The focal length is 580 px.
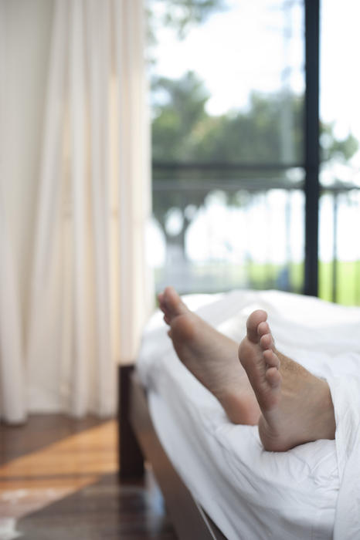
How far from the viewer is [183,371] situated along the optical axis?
4.50 feet

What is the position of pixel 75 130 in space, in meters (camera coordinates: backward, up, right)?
(-2.73, 0.66, -0.50)

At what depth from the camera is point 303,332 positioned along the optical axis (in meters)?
1.37

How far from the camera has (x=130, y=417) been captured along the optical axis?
1895 mm

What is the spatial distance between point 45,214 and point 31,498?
1.40 m

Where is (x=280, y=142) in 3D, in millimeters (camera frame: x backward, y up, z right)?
(-3537, 784, 619)

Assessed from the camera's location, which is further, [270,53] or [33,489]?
[270,53]

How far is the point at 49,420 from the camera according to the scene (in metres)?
2.67

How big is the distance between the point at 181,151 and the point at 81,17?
41.4 inches

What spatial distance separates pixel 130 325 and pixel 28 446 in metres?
0.76

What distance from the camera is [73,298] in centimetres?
275

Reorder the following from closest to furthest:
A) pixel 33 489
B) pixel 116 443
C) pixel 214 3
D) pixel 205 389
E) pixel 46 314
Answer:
1. pixel 205 389
2. pixel 33 489
3. pixel 116 443
4. pixel 46 314
5. pixel 214 3

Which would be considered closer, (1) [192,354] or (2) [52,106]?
(1) [192,354]

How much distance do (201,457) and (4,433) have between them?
5.38 feet

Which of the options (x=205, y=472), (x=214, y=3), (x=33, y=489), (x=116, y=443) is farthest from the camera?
(x=214, y=3)

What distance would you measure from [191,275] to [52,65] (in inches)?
57.2

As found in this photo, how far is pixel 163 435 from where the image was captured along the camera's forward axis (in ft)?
4.32

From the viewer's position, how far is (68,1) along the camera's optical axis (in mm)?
2711

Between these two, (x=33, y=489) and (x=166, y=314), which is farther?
(x=33, y=489)

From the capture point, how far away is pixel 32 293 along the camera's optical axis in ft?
9.16

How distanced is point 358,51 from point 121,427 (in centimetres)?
258

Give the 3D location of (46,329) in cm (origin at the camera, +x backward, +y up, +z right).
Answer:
(-284, -30, -66)

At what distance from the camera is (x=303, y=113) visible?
9.77ft
